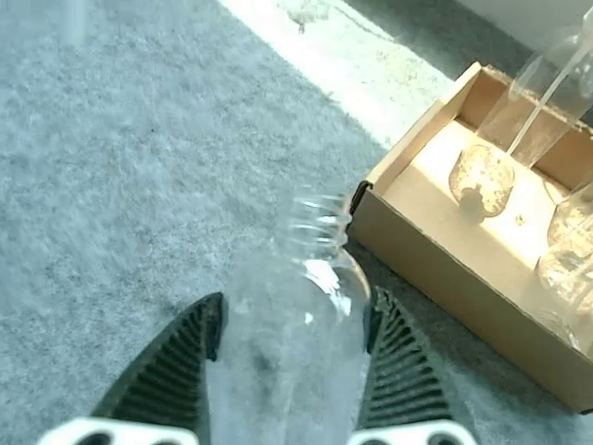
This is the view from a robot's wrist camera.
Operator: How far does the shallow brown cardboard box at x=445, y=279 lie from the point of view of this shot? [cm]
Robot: 20.1
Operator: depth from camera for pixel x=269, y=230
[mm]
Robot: 224
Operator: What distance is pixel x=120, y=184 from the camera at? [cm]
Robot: 22.0
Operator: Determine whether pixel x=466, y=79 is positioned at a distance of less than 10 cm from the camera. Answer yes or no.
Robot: No.
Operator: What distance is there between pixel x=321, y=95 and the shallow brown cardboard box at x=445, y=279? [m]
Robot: 0.160
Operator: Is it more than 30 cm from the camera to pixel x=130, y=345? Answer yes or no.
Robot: No.
